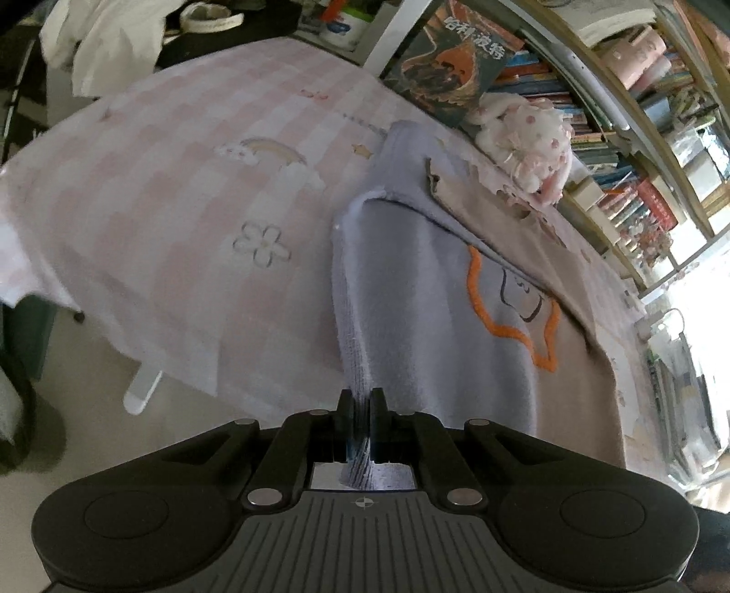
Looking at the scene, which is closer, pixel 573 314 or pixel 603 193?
pixel 573 314

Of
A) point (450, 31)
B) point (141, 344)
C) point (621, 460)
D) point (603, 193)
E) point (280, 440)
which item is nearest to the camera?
point (280, 440)

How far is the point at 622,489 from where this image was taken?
0.050 meters

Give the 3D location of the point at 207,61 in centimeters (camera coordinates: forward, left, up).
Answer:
(31.1, 20.2, 32.4)

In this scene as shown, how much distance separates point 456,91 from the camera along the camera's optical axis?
19.35 inches

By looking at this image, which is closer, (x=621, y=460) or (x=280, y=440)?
(x=280, y=440)

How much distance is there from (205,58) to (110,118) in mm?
199

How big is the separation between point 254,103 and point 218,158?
0.395 ft

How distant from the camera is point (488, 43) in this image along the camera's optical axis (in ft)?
1.398

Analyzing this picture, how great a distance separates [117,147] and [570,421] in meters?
0.441

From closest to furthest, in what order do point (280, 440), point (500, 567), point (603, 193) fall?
point (500, 567)
point (280, 440)
point (603, 193)

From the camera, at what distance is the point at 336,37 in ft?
1.712

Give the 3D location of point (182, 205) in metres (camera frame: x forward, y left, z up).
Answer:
(0.201, 0.126, 0.075)

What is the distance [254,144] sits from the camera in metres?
0.266

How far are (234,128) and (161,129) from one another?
7.0cm

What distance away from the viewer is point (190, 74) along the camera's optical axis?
0.282m

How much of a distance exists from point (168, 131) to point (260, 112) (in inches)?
4.25

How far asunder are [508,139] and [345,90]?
30.4cm

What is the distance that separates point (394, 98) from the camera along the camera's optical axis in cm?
50.6

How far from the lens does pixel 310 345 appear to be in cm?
20.0

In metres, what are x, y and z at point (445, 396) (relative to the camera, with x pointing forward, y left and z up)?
(0.188, -0.046, -0.047)

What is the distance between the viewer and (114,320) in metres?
0.154
